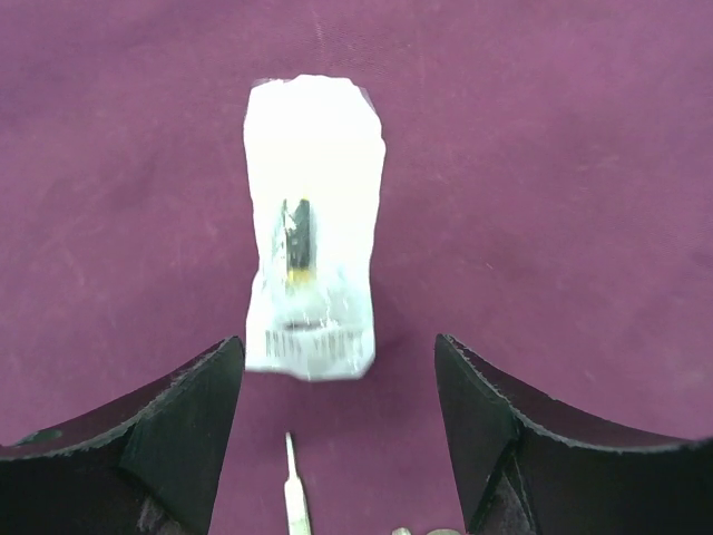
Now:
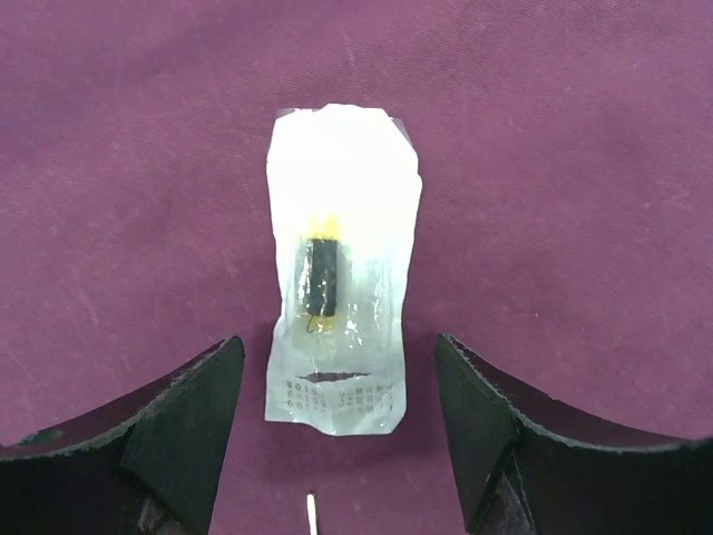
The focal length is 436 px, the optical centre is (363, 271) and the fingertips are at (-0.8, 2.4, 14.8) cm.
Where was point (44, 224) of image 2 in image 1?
[30, 187]
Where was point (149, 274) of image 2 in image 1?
[133, 236]
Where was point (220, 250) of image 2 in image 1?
[200, 212]
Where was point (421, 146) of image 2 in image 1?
[384, 114]
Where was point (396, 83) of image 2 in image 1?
[360, 56]
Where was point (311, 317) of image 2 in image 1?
[287, 271]
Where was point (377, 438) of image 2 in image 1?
[349, 383]
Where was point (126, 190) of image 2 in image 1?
[110, 154]
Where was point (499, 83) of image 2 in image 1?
[453, 58]
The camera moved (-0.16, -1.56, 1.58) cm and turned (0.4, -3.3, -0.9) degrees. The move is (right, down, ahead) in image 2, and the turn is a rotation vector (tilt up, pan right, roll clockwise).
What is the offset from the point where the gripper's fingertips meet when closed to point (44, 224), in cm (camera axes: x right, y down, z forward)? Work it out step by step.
Match in image 1: (30, 187)
Lens distortion: small
Corrected for the turn = (30, 187) rotated by (-0.4, 3.3, 0.9) degrees = (70, 189)
Disparity in y = 189 - 224 = -35 px
Pixels from centre = 189 - 271 = -82 px
Depth = (focal length * move down - pixels from centre * move ahead) / disparity = (436 * (-1.56) - (-82) * 1.58) / (-35) = (-680.16 - (-129.56)) / (-35) = -550.6 / (-35) = 15.7 cm
Right of the camera ≈ -11.7 cm
Down from the camera ≈ -1.7 cm
Offset = (right, down, depth) - fingertips = (-11.7, -1.7, 15.7) - (-0.8, 2.4, 14.8) = (-10.9, -4.1, 0.9) cm
Between the fingers? no
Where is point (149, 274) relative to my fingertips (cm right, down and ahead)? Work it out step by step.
Match in image 1: (133, 236)
Lens distortion: small
Corrected for the turn = (133, 236) rotated by (-0.4, 3.3, 0.9) degrees = (165, 237)
Disparity in y = 237 - 274 = -37 px
Pixels from centre = 237 - 271 = -34 px
Depth = (focal length * move down - pixels from centre * move ahead) / disparity = (436 * (-1.56) - (-34) * 1.58) / (-37) = (-680.16 - (-53.72)) / (-37) = -626.44 / (-37) = 16.9 cm
Right of the camera = (x - centre x) * depth / focal length = (149 - 363) * 16.9 / 436 = -8.3 cm
Down from the camera = (y - centre y) * depth / focal length = (274 - 271) * 16.9 / 436 = 0.1 cm
Offset = (right, down, depth) - fingertips = (-8.3, 0.1, 16.9) - (-0.8, 2.4, 14.8) = (-7.5, -2.3, 2.1) cm
Between the fingers? no
